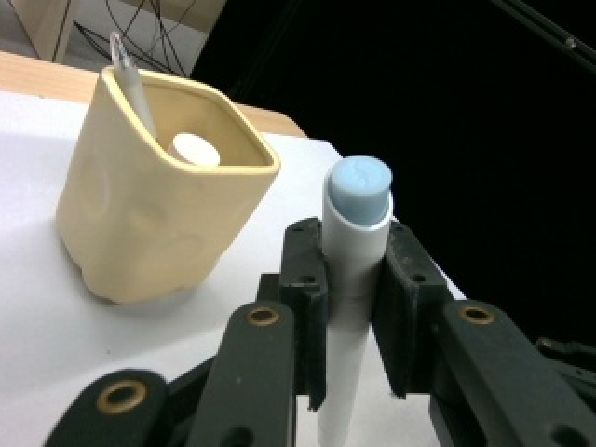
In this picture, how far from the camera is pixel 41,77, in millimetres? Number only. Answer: 391
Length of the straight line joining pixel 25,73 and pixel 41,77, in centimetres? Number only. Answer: 1.3
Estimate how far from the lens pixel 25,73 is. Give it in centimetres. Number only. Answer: 38.1
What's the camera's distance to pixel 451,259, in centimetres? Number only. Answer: 117.5
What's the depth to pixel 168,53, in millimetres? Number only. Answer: 1978
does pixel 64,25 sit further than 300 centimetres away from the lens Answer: nope
